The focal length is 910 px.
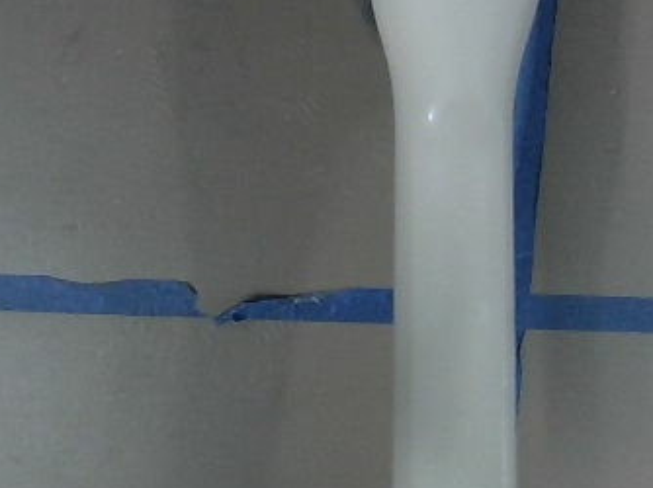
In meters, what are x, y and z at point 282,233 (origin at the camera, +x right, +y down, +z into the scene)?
(-0.011, -0.003, 0.237)

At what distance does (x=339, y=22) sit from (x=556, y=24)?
2.12 inches

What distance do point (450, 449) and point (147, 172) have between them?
11.0 cm

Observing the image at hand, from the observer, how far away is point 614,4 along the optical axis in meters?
0.227

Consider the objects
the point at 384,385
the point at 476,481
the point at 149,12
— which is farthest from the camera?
the point at 384,385

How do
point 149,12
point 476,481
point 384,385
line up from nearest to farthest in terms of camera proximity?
point 476,481
point 149,12
point 384,385

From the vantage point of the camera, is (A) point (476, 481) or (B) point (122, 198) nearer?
(A) point (476, 481)

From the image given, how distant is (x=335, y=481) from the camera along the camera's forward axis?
25.1 centimetres

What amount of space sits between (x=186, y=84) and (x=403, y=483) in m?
0.114

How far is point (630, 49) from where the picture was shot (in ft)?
0.751

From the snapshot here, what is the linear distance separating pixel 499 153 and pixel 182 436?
0.405ft

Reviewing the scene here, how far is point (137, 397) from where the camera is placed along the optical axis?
24.6cm

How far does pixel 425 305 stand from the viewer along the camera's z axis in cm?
17.4

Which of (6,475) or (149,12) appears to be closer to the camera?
(149,12)

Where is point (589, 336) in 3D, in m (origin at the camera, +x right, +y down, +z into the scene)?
(0.071, 0.025, 0.244)

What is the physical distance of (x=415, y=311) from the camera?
0.174m

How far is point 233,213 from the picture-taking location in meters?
0.236

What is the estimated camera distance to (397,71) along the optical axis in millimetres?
178

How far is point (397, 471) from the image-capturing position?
173mm

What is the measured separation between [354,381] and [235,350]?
0.110 ft

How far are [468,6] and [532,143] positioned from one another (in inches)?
2.62

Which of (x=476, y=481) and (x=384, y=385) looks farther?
(x=384, y=385)

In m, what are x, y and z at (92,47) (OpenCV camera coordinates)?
(-0.057, -0.048, 0.227)
